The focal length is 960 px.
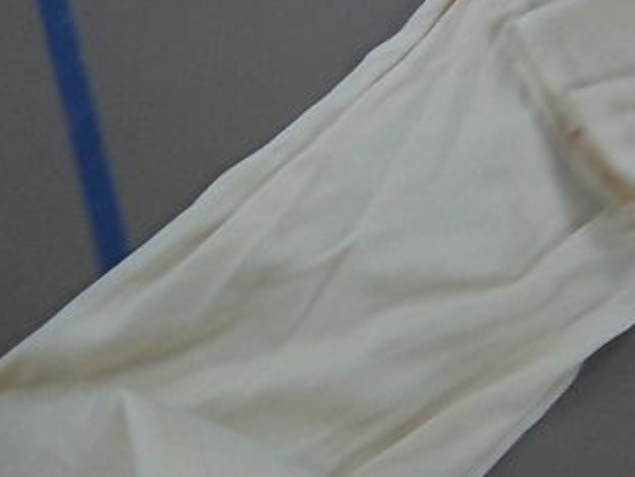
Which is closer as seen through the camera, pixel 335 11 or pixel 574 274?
pixel 574 274

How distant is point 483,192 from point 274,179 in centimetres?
6.8

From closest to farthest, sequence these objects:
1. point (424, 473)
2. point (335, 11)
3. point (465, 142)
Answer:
point (424, 473) → point (465, 142) → point (335, 11)

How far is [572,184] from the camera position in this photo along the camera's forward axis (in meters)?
0.308

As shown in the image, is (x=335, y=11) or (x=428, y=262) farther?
(x=335, y=11)

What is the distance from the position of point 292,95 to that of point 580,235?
10.7 cm

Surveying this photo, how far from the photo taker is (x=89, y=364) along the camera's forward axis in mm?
296

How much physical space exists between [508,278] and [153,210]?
11.6 cm

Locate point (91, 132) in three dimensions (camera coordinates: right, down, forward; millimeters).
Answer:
(-74, -35, 320)

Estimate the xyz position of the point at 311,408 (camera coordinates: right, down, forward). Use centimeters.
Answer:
(-0.2, 5.1, 29.2)

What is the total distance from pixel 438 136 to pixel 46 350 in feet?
0.452

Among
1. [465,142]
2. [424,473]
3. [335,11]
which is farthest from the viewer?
[335,11]

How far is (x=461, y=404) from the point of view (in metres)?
0.293

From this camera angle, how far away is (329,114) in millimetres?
316

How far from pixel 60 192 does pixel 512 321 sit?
5.91 inches

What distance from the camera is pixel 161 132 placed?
0.321 metres

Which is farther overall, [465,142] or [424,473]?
[465,142]

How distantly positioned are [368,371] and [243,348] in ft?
0.127

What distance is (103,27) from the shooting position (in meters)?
0.330

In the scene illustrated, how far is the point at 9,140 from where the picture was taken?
1.051ft

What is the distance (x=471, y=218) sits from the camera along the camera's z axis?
0.304 metres

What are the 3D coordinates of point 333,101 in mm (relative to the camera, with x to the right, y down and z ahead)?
(6, -46, 317)

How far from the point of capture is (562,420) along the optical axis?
0.295 metres
